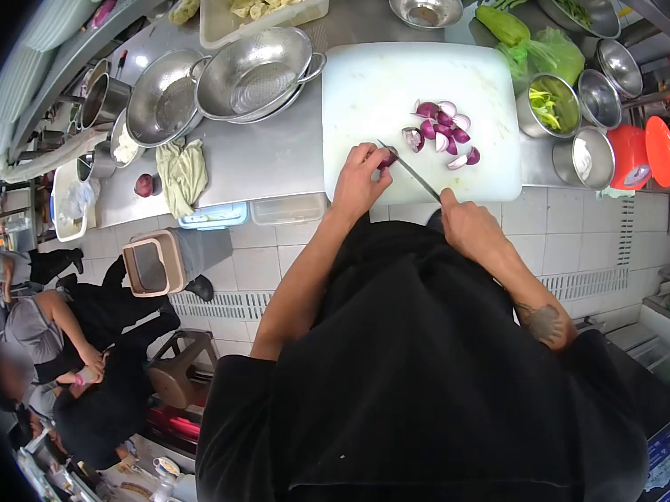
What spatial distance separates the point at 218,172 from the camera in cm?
57.5

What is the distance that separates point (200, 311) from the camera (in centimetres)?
170.9

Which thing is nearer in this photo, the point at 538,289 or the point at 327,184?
the point at 538,289

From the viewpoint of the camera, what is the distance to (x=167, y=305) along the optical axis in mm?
1744

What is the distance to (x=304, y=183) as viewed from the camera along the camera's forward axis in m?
0.550

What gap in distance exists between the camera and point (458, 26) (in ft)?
1.357

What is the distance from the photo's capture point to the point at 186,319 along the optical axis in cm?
174.8

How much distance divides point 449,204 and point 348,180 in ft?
0.536

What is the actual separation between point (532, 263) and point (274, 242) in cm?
144.2

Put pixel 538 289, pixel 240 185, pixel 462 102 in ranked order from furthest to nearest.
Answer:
pixel 240 185
pixel 462 102
pixel 538 289

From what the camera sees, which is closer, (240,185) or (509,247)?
(509,247)

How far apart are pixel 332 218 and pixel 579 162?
585 mm

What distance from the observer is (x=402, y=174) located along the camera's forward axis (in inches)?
19.46

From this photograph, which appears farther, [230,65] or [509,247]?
[230,65]

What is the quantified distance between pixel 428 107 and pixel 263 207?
0.687 meters

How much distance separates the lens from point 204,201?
23.37 inches

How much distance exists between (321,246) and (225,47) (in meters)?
0.467

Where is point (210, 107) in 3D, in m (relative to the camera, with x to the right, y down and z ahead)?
(-0.269, -0.286, 0.469)

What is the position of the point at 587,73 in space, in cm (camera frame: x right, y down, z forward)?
(52.6, -40.6, 30.9)

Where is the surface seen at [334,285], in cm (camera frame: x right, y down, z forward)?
(-0.2, 5.2, 41.2)

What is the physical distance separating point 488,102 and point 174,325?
7.274 ft

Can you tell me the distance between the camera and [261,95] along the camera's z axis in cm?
48.2

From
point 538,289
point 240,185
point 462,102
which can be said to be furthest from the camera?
point 240,185
